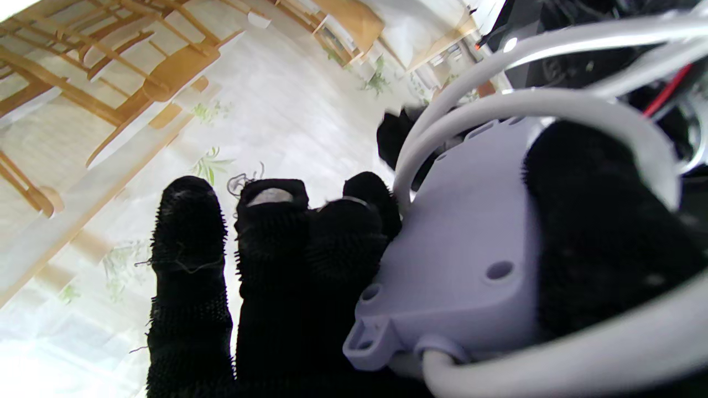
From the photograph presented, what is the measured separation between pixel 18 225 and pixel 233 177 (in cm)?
30.2

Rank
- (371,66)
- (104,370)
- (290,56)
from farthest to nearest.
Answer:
1. (371,66)
2. (290,56)
3. (104,370)

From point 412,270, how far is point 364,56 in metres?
0.87

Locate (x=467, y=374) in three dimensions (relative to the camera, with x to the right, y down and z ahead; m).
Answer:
(0.024, 0.034, 0.059)

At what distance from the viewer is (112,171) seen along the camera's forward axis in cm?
48.5

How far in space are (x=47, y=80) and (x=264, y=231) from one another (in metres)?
0.63

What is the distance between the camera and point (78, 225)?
0.45 m

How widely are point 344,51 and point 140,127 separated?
522mm

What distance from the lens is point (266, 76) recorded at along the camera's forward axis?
65.7 cm

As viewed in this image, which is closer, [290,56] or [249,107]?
[249,107]

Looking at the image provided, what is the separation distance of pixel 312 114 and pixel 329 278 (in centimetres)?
64.5

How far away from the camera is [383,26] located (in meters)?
0.91

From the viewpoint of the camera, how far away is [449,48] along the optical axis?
3.520 feet

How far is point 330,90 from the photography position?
73.6 centimetres

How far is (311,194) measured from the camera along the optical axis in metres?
0.64

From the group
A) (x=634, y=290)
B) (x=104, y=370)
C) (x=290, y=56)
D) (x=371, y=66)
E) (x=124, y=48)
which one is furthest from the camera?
(x=371, y=66)

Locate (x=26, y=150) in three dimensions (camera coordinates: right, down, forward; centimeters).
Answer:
(-47.3, -7.7, 43.8)

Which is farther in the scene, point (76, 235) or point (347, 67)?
point (347, 67)

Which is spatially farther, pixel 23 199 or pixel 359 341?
pixel 23 199

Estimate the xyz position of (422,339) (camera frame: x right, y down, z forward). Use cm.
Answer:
(1.7, 3.1, 6.9)

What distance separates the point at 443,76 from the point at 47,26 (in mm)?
1001

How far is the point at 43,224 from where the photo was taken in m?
0.43

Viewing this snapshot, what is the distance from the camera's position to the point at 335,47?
2.571 ft
